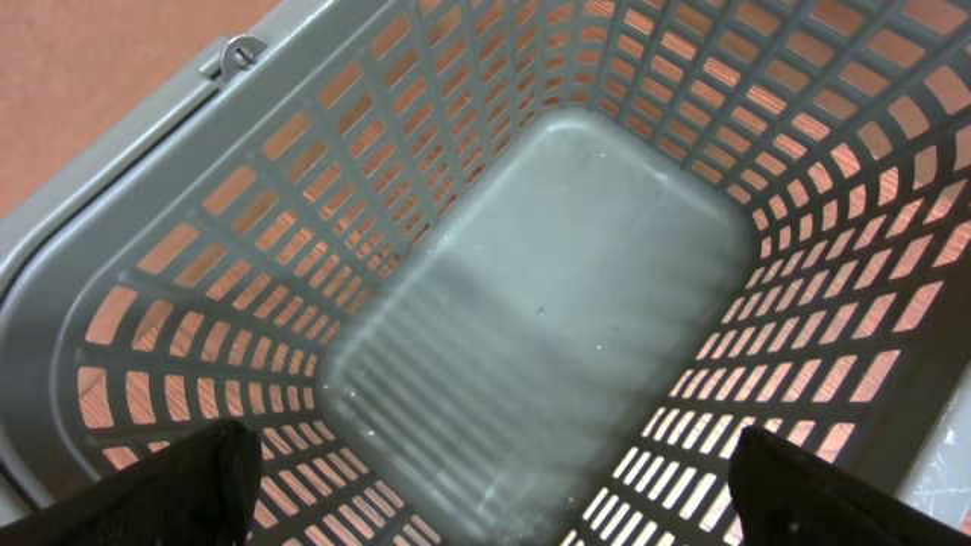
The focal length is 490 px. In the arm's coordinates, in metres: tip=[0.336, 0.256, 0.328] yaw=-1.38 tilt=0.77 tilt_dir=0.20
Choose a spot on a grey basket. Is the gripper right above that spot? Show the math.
Grey basket: at (686, 272)
Where the gripper would land: (489, 436)
Error right in the image ≈ 0.152 m
Error up in the image ≈ 0.122 m
Image right, in the arm's axes = (cos(yaw), sin(yaw)) = (cos(-1.38), sin(-1.38)) = (0.190, -0.982)
Image up, in the arm's axes = (-sin(yaw), cos(yaw)) = (0.982, 0.190)
Move = error right × image right + error up × image up = 0.152 × (0.190, -0.982) + 0.122 × (0.982, 0.190) = (0.149, -0.126) m
New position = tip + move = (0.336, 0.256) + (0.149, -0.126) = (0.485, 0.130) m
Length of the move = √(0.149² + (-0.126)²) = 0.195 m
Lined up (within 0.02 m)? 0.195 ≥ 0.02, so no
